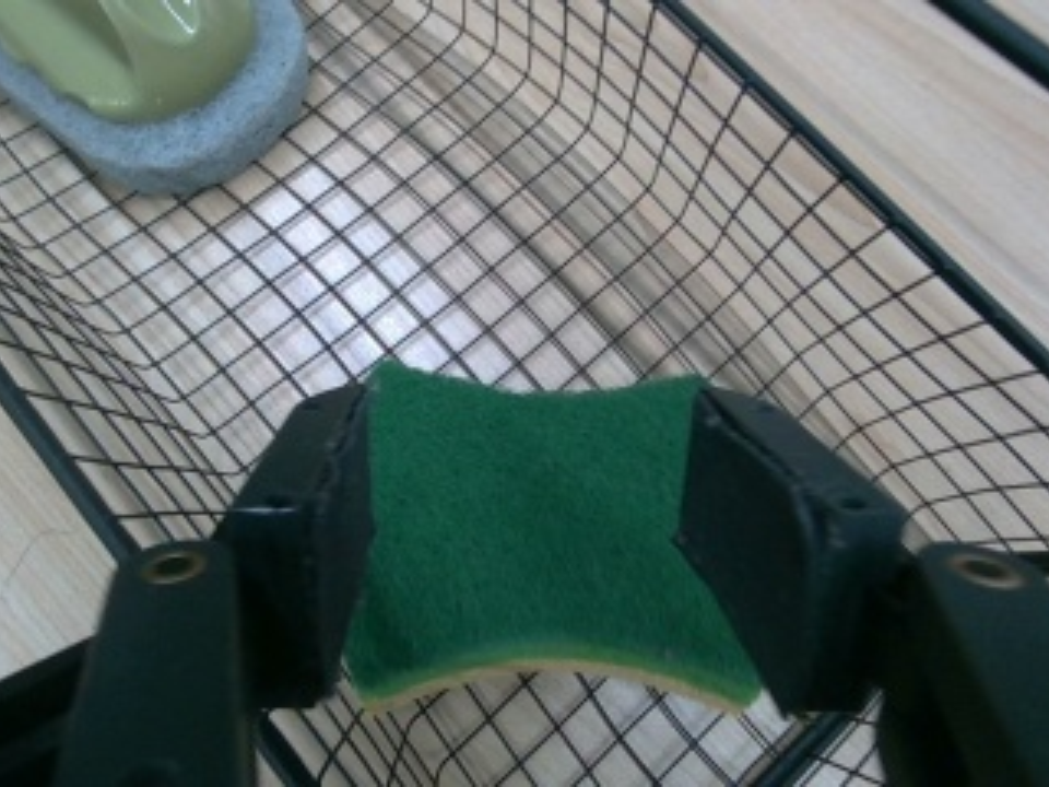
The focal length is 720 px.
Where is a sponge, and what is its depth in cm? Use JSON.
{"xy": [529, 575], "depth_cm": 14.7}
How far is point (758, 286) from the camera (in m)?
0.21
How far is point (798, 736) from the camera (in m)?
0.18
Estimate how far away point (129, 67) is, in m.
0.20
